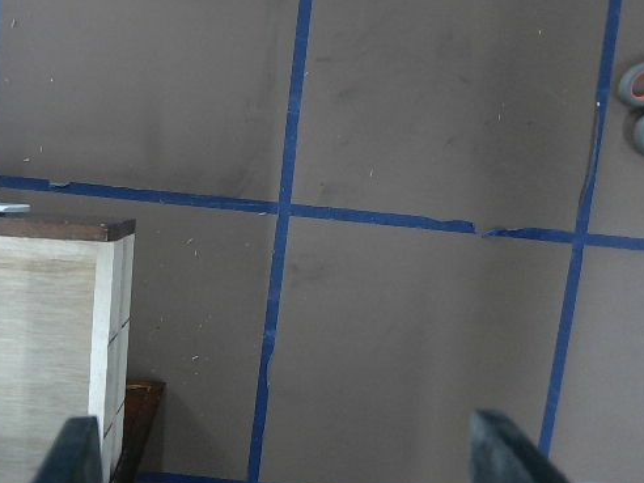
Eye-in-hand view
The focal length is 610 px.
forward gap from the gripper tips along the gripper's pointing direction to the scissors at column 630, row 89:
13 inches
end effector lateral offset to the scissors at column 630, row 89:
right by 11 inches
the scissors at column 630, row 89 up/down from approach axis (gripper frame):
up by 5 inches
